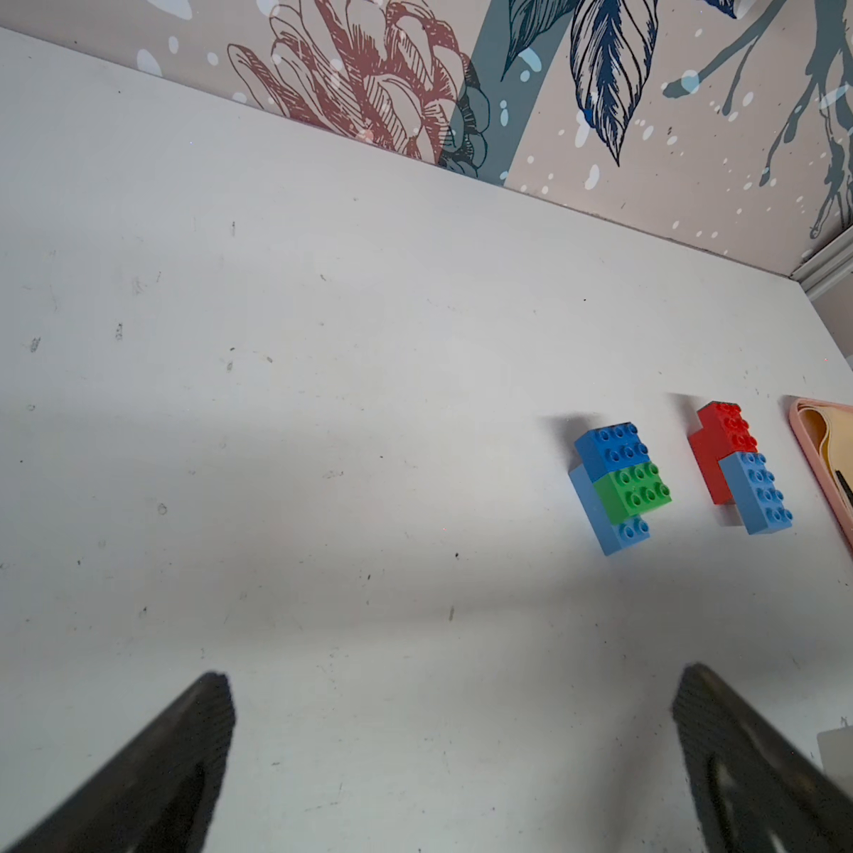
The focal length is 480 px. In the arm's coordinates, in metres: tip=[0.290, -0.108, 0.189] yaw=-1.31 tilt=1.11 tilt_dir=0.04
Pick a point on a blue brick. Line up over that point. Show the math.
Blue brick: pixel (762, 510)
Spot straight below the gripper: (301, 732)
Error right in the picture ≈ 0.338 m
Error up in the picture ≈ 0.147 m
Picture right, in the arm's axes = (cos(yaw), sin(yaw)) = (cos(-1.31), sin(-1.31)) = (0.258, -0.966)
Picture up, in the arm's axes = (-sin(yaw), cos(yaw)) = (0.966, 0.258)
Move = error right · picture right + error up · picture up = 0.338 · (0.258, -0.966) + 0.147 · (0.966, 0.258) = (0.229, -0.289) m
Target = tip + move = (0.290, -0.108) + (0.229, -0.289) = (0.519, -0.397) m
Length of the move = √(0.229² + (-0.289)²) = 0.369 m
Lined up before the move (within 0.02 m)? 0.369 ≥ 0.02, so no
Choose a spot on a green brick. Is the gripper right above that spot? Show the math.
Green brick: pixel (634, 492)
Spot straight below the gripper: (301, 732)
Error right in the picture ≈ 0.201 m
Error up in the picture ≈ 0.136 m
Picture right, in the arm's axes = (cos(yaw), sin(yaw)) = (cos(-1.31), sin(-1.31)) = (0.258, -0.966)
Picture up, in the arm's axes = (-sin(yaw), cos(yaw)) = (0.966, 0.258)
Move = error right · picture right + error up · picture up = 0.201 · (0.258, -0.966) + 0.136 · (0.966, 0.258) = (0.183, -0.159) m
Target = tip + move = (0.290, -0.108) + (0.183, -0.159) = (0.473, -0.267) m
Length of the move = √(0.183² + (-0.159)²) = 0.242 m
Lined up (within 0.02 m)? 0.242 ≥ 0.02, so no
